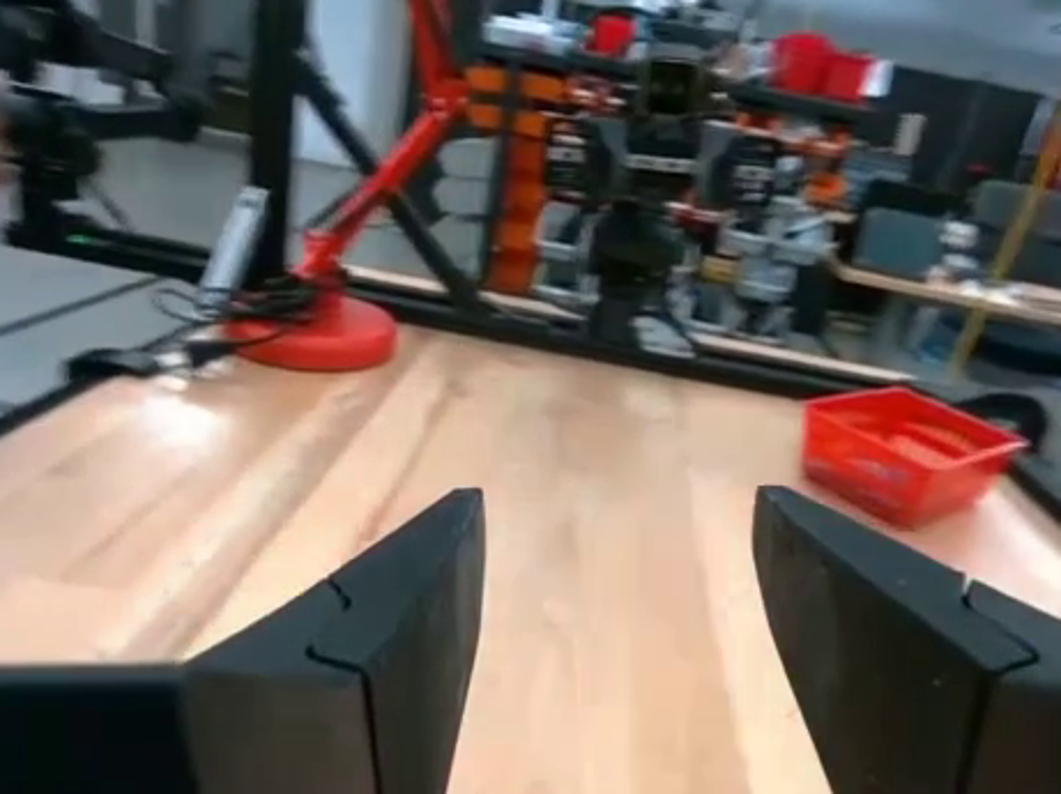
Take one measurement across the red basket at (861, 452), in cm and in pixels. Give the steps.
Physical size ≈ 14.4 cm
Opposite edges: (806, 416), (984, 492)
Size in the image = √((984 - 806)² + (492 - 416)²) = 194 px
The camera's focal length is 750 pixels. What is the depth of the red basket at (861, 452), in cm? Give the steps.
Distance = focal length × physical size / size in the image = 750 × 14.4 / 194 = 55.7 cm
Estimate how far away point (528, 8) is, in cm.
278.9
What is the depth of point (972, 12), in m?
3.243
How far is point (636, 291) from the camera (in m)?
0.737
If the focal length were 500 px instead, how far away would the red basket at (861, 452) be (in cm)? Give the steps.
Distance = focal length × physical size / size in the image = 500 × 14.4 / 194 = 37.1 cm
